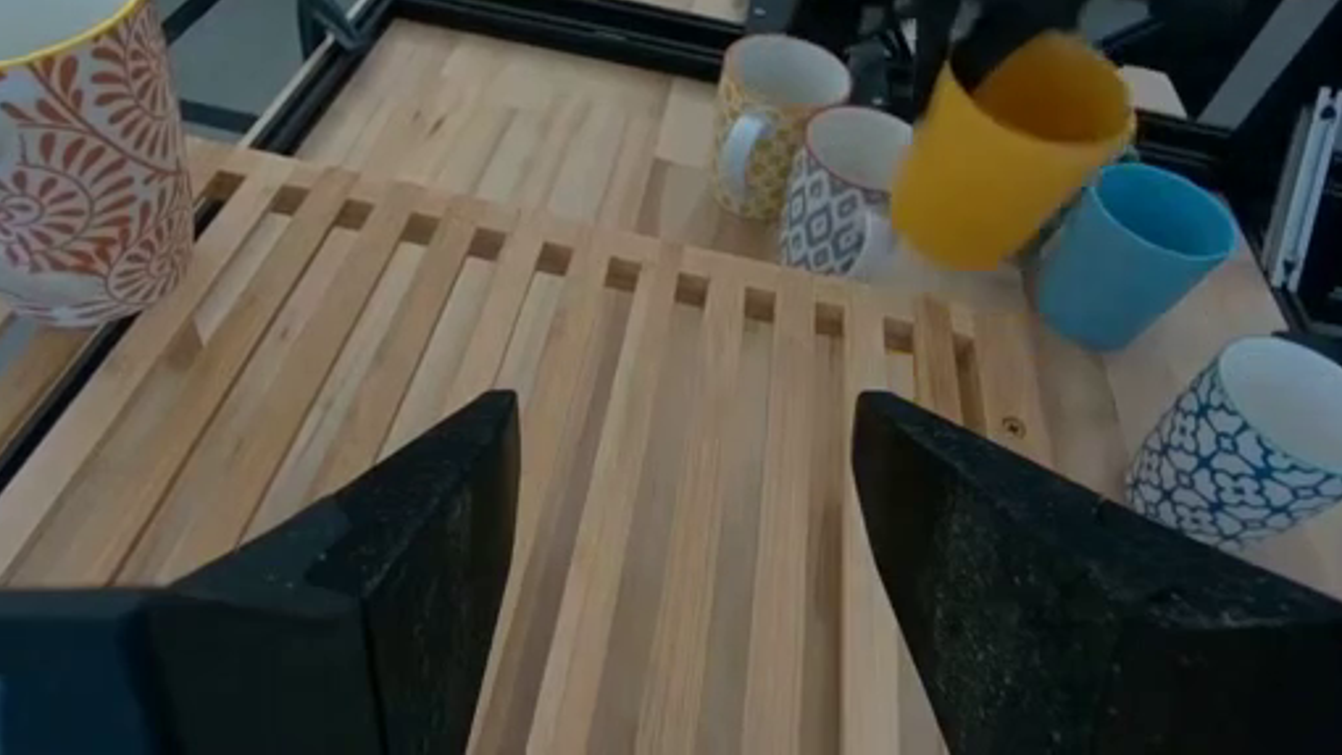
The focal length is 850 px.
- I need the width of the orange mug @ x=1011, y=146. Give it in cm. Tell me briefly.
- Edge to edge, the orange mug @ x=1011, y=146 spans 8.4 centimeters.
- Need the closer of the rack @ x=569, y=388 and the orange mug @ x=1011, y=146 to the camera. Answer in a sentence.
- In this photo, of the rack @ x=569, y=388 and the orange mug @ x=1011, y=146, the one closer to the camera is the rack.
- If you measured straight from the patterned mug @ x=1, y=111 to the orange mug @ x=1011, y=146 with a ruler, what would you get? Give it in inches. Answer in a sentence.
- Measured point to point, the patterned mug @ x=1, y=111 and the orange mug @ x=1011, y=146 are 14.3 inches apart.
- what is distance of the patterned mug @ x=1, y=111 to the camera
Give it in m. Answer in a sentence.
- The distance from the camera to the patterned mug @ x=1, y=111 is 0.209 meters.
